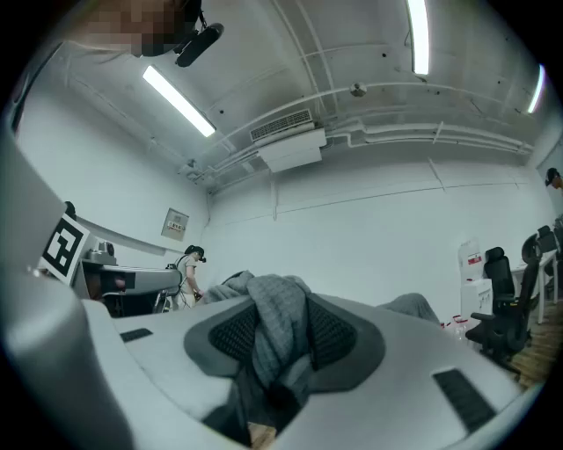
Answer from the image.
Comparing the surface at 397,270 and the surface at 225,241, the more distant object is the surface at 225,241.
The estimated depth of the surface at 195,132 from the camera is 178 cm.
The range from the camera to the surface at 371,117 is 138 cm.
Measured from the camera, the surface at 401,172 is 151 cm away.
